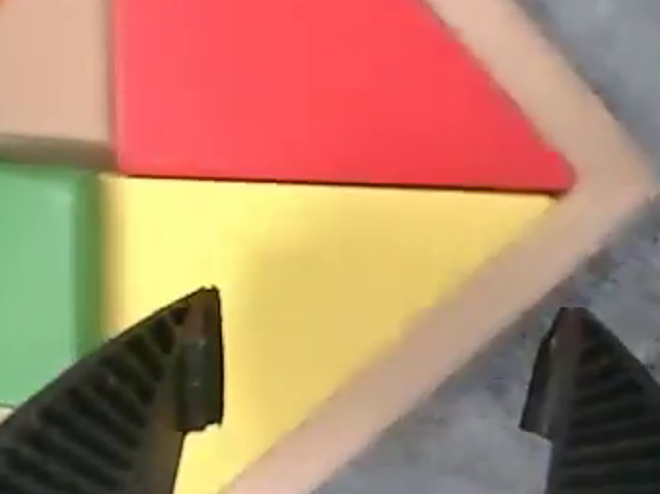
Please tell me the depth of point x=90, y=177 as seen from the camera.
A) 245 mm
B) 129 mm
B
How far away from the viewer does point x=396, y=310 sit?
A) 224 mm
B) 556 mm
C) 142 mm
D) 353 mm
C
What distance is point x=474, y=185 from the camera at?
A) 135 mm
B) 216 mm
A
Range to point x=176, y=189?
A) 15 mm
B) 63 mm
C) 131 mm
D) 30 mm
C
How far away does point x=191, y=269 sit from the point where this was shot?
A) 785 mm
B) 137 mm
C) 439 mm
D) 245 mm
B
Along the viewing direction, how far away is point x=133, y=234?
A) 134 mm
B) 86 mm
A
